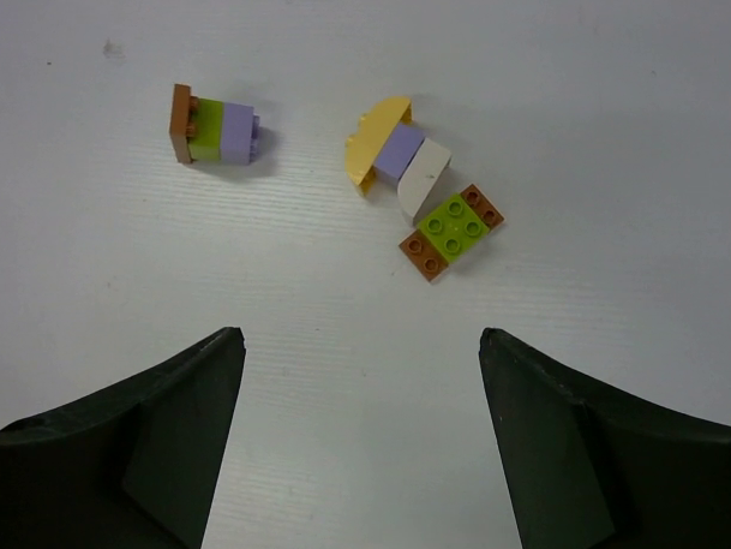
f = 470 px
Could you estimate how far the spot at (339, 284) is from the camera (m)? A rough figure will do.
Approximately 0.32 m
Not the pixel distance, the real one: how far is the spot at (598, 262) from the brown plate seen at (424, 256) (m)? A rough figure will do.
Approximately 0.11 m
Could you work out the distance between the spot at (339, 284) and the spot at (107, 369) (m)? A rough figure will do.
Approximately 0.18 m
dist the spot at (611, 83) to the spot at (436, 334) (m)? A rough figure will do.
Approximately 0.20 m
What's the z-distance of the brown plate seen at (424, 256) from the camera (m)? A rough figure will do.
Approximately 0.31 m
Quick sanity check: the spot at (598, 262) more than 0.2 m out from the camera?
Yes
Compute the depth of the spot at (436, 334) in camera coordinates. Report lengths in m. A rough figure will do.
Approximately 0.31 m
